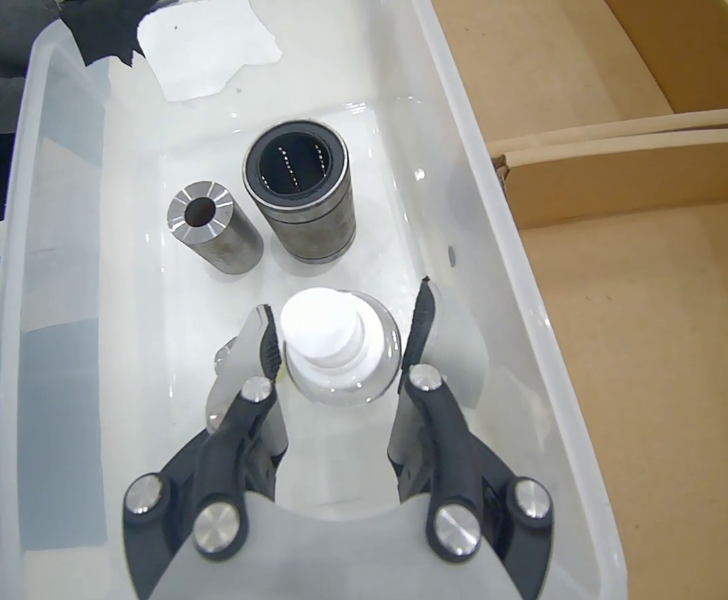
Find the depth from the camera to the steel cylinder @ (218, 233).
It's roughly 16.7 centimeters from the lens.
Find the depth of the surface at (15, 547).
It's roughly 8.9 centimeters from the lens.
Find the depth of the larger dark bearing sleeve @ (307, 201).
It's roughly 14.7 centimeters from the lens.
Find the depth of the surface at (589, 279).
It's roughly 20.0 centimeters from the lens.
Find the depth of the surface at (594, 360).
It's roughly 18.8 centimeters from the lens.
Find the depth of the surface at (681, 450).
It's roughly 17.3 centimeters from the lens.
